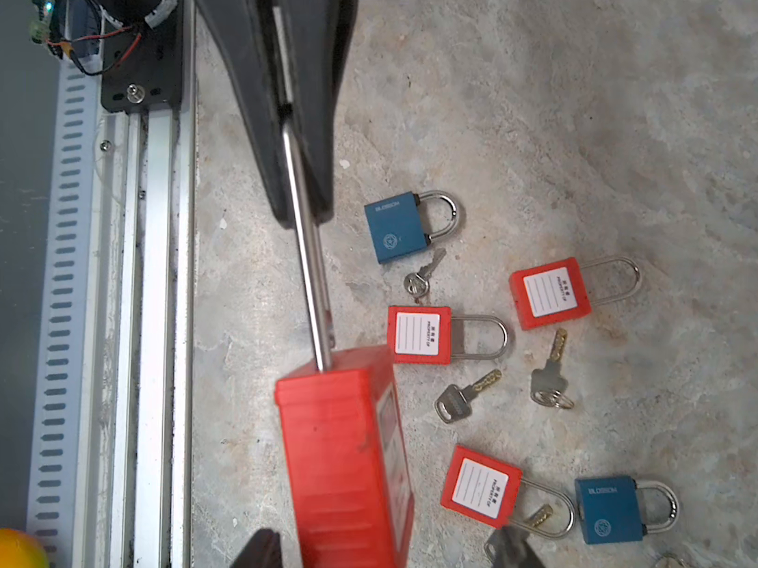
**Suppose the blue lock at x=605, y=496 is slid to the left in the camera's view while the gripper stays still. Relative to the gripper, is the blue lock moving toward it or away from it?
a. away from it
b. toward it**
b

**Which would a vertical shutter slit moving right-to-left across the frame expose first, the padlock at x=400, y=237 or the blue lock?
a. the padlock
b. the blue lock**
b

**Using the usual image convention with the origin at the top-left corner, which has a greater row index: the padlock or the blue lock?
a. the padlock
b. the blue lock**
b

